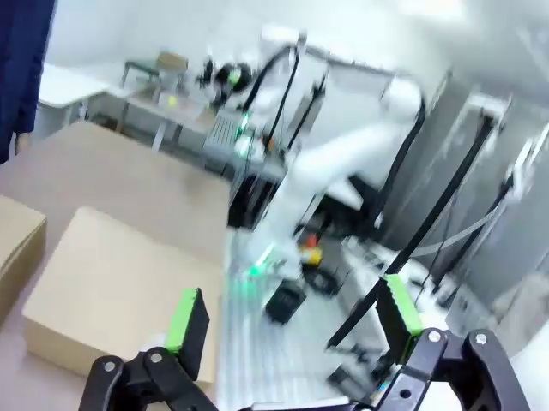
<question>How long would a straight line from pixel (348, 15) to the box located at (111, 291) be (feet)? Answer in JSON.</question>
<answer>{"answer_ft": 12.3}</answer>
<question>What is the depth value of the box located at (111, 291) (feet)? Answer in JSON.</question>
<answer>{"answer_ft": 1.2}</answer>
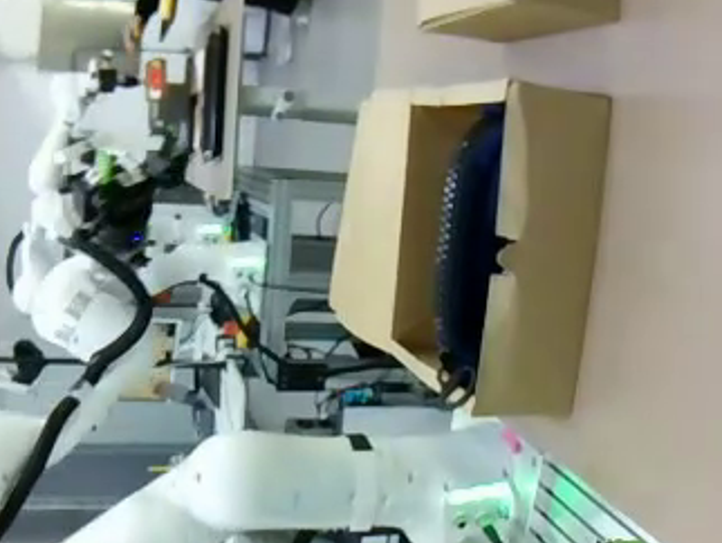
<question>How long would a straight line from pixel (543, 283) to pixel (404, 108) be (feet)? Answer in JSON.</question>
<answer>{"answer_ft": 0.8}</answer>
<question>What is the depth value of pixel (543, 283) (feet)? Answer in JSON.</question>
<answer>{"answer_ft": 1.9}</answer>
